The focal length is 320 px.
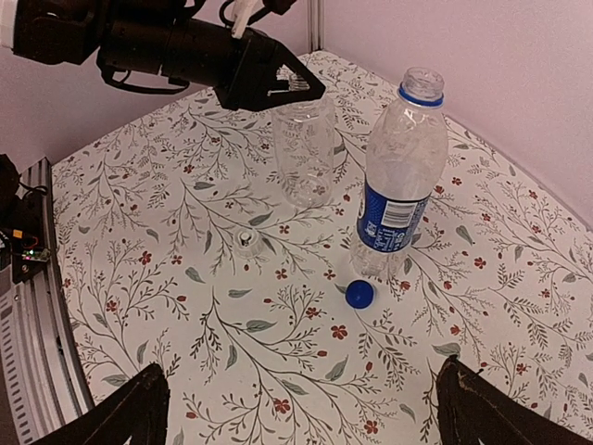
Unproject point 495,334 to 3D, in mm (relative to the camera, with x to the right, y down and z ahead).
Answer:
(223, 128, 294)

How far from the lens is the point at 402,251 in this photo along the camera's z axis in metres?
0.300

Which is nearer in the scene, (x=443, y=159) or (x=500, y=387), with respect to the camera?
(x=443, y=159)

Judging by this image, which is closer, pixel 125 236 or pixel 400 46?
pixel 125 236

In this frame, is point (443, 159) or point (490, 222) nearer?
point (443, 159)

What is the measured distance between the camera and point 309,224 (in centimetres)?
39.7

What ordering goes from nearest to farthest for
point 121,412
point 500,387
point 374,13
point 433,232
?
point 121,412
point 500,387
point 433,232
point 374,13

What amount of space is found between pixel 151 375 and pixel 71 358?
32.7 cm

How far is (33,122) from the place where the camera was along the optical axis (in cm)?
47.2

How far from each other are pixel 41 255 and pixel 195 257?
0.825 feet

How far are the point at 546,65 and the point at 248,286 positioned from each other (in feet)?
1.778

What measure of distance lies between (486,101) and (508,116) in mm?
48

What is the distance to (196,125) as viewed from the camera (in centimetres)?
54.3

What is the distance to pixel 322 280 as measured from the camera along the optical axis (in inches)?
13.76

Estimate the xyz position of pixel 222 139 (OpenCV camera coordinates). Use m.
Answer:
(-0.126, -0.137, 0.511)

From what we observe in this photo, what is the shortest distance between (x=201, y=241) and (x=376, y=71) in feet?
1.828

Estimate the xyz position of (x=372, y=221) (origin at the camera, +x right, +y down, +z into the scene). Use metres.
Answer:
(0.065, 0.000, 0.269)

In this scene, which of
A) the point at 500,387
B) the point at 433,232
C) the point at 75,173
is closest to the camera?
the point at 500,387

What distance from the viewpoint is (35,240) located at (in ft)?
1.183

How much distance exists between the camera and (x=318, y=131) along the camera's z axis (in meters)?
0.325

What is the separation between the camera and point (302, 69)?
263 millimetres

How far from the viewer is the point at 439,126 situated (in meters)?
0.192

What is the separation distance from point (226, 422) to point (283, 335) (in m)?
0.108
